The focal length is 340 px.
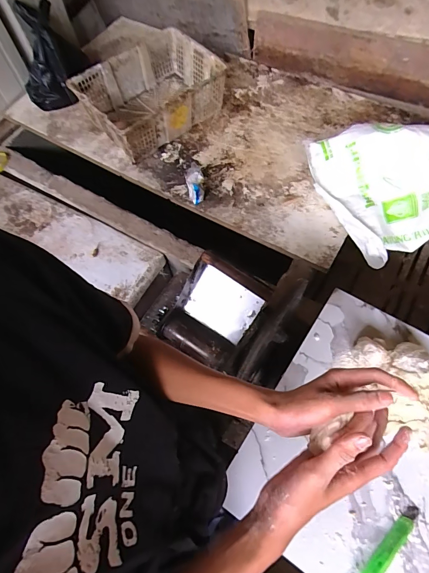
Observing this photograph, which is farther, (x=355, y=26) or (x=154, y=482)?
(x=355, y=26)

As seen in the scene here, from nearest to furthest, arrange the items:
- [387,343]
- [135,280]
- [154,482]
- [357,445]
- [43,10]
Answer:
[357,445]
[154,482]
[387,343]
[135,280]
[43,10]

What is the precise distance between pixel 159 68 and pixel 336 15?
677 mm

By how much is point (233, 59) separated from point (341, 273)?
0.98 m

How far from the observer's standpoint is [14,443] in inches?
8.77

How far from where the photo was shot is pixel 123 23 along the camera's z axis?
1.51 meters

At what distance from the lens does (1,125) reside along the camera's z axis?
1297mm

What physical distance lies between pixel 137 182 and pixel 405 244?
87.8cm

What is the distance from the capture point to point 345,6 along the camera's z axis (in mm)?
1173

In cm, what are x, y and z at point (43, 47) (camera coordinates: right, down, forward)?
(-60.1, -83.8, 122.3)

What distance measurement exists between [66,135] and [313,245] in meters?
0.97

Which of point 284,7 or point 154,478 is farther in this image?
point 284,7

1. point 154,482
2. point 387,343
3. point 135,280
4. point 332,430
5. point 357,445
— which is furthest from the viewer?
point 135,280

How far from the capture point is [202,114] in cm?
125.7

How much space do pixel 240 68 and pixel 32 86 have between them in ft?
2.59

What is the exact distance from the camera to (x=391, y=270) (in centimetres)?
115.5

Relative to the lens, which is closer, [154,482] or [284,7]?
[154,482]

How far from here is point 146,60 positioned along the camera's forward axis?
1.24 meters

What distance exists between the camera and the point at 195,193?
1085 millimetres

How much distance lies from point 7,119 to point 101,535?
4.815ft

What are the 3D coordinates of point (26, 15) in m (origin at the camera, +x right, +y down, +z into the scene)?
(-0.624, -0.900, 1.159)

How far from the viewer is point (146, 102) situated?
132.2cm

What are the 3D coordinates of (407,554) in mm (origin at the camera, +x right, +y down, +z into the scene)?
(315, 437, 531)
